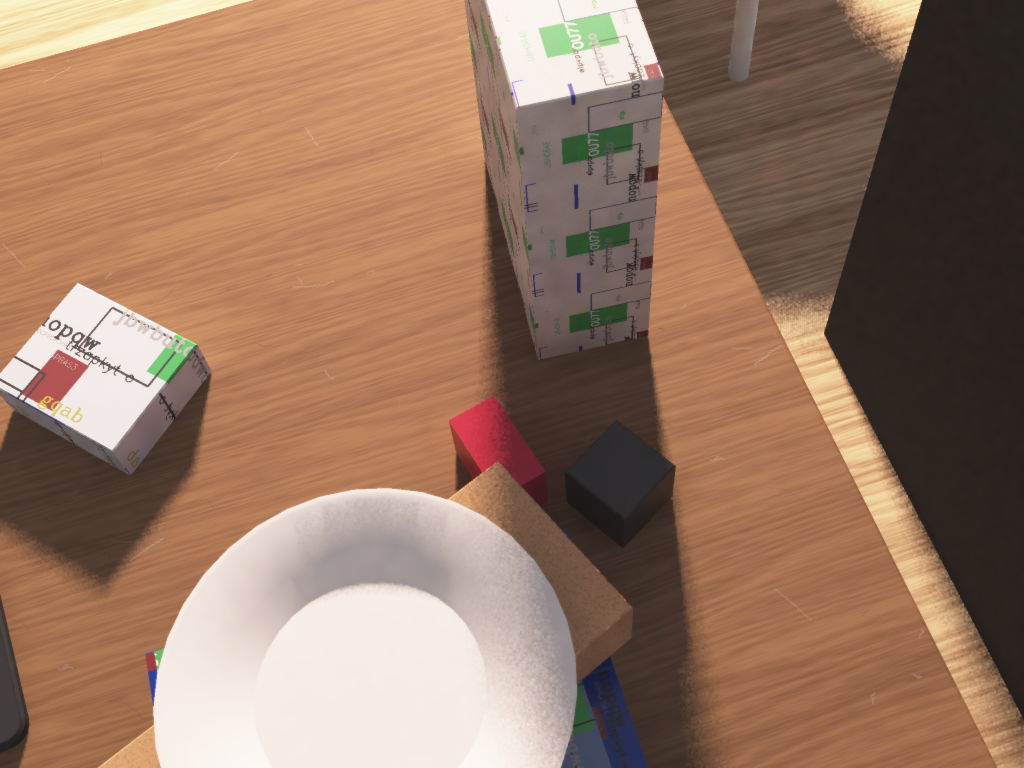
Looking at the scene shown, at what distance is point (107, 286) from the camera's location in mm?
744

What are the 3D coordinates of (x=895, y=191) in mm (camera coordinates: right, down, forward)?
(373, -187, 1245)

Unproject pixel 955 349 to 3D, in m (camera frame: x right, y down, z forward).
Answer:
(0.423, -0.033, 1.221)

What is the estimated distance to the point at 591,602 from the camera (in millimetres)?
544

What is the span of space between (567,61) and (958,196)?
698 mm

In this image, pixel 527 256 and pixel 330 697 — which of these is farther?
pixel 527 256

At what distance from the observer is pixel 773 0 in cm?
182.9

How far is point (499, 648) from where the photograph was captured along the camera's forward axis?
1.734 ft

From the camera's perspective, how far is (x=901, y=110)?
1.180m

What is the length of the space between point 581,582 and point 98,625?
25.9 centimetres

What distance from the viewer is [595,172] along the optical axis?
569 mm

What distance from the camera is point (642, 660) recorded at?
0.619 metres

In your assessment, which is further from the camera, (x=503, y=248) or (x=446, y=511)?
(x=503, y=248)

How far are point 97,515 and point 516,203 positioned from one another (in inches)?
10.87

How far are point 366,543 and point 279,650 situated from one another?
57 millimetres

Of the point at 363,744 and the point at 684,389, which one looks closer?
the point at 363,744

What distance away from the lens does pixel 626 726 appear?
57.0 centimetres
